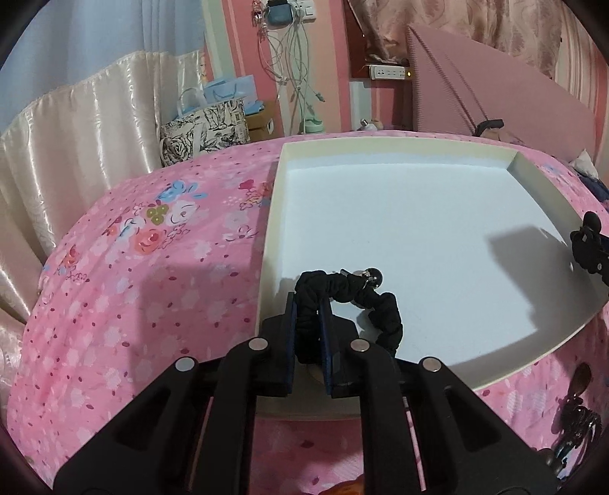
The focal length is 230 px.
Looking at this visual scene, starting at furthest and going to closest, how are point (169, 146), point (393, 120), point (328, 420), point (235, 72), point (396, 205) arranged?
point (393, 120), point (235, 72), point (169, 146), point (396, 205), point (328, 420)

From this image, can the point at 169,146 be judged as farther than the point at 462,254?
Yes

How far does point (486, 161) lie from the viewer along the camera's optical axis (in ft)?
0.76

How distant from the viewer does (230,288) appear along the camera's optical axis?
0.518 ft

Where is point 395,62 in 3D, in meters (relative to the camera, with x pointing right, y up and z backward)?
(0.368, 0.731, -0.691)

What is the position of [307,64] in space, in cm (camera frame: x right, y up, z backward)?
(1.3, 68.9, -71.7)

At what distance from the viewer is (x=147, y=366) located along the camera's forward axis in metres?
0.12

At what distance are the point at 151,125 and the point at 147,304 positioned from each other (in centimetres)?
41.3

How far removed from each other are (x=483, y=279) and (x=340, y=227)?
0.12 meters

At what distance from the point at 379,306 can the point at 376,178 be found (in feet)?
0.50

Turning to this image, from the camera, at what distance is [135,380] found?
0.11m

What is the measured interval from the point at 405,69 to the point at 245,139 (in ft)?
2.28

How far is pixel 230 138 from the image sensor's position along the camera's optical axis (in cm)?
53.0

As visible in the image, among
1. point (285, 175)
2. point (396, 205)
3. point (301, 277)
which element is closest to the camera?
point (301, 277)

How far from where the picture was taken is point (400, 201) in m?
0.20

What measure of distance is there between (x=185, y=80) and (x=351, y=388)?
1053 mm

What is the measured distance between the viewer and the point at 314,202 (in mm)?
213

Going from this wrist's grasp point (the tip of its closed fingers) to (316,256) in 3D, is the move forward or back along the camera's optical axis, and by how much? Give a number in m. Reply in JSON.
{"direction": "forward", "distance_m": 0.039}

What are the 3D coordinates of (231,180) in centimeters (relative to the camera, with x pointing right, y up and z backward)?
(-8.4, 7.1, -25.5)

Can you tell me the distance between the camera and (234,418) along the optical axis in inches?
1.75

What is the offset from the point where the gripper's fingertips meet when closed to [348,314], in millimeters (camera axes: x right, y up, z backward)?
(26, -7, 0)

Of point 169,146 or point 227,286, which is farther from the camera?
point 169,146

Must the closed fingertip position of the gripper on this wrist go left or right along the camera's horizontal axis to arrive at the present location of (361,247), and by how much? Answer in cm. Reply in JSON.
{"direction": "right", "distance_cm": 4.2}

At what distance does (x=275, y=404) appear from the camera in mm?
99

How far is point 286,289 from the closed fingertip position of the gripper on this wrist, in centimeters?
2.4

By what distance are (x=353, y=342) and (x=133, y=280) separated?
18.8cm

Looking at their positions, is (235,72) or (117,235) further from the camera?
(235,72)
